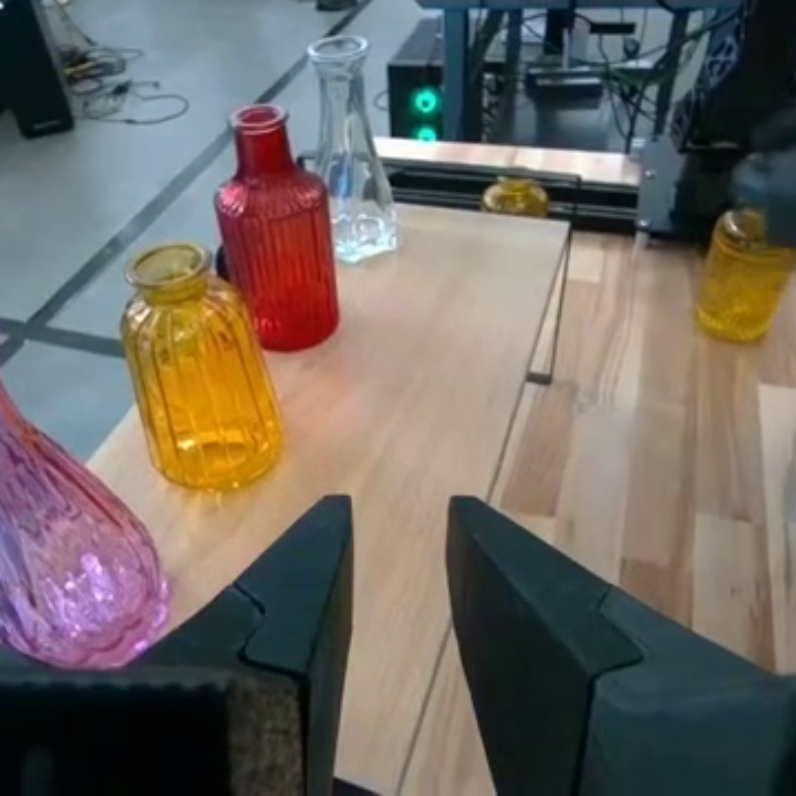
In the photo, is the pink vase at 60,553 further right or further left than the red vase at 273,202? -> left
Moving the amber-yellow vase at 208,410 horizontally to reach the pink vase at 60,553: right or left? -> left
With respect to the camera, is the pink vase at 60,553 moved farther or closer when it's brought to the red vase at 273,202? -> farther
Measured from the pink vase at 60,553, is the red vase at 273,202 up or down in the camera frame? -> up
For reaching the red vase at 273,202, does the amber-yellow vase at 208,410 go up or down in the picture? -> up
